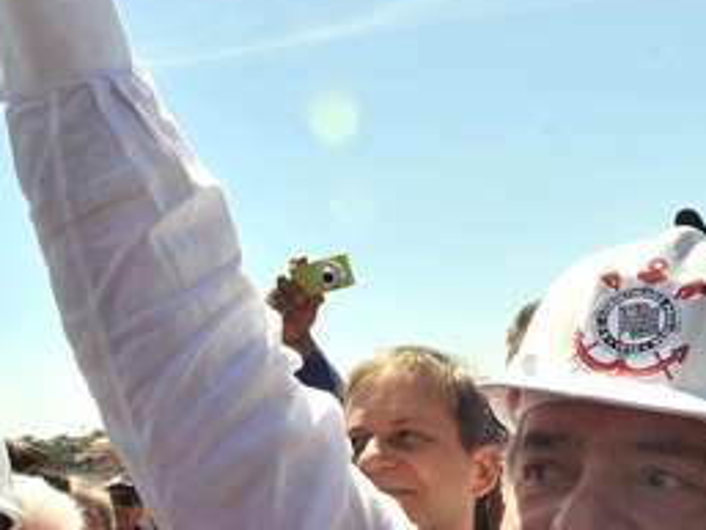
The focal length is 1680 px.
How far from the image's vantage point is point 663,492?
220 cm

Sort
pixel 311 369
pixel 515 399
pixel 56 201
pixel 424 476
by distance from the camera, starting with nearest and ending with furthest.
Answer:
pixel 56 201 → pixel 515 399 → pixel 424 476 → pixel 311 369

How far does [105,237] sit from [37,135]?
148mm

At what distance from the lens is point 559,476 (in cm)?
225

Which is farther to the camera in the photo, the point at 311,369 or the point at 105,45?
the point at 311,369

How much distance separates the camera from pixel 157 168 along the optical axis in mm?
1993

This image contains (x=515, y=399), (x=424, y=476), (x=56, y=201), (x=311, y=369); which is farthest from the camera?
(x=311, y=369)

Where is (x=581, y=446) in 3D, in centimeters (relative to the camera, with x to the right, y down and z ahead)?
(31, 24, 224)

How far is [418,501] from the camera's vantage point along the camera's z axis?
4.15m

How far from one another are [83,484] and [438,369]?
4737mm

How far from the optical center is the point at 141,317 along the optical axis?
6.47 ft

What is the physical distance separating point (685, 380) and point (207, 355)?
64 centimetres

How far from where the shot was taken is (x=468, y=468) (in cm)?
431

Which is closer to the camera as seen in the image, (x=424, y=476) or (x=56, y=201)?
(x=56, y=201)

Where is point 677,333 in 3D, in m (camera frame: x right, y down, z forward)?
(0.44, 0.09, 2.24)

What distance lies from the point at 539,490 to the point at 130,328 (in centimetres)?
61

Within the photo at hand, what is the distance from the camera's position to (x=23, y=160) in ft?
6.58

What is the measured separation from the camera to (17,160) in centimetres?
201

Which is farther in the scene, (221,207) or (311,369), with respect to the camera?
(311,369)

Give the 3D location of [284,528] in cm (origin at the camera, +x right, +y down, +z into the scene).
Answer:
(-8, 32, 204)

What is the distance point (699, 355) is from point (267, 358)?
59 centimetres

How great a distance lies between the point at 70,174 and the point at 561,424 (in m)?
0.74

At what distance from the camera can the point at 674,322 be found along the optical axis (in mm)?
2251
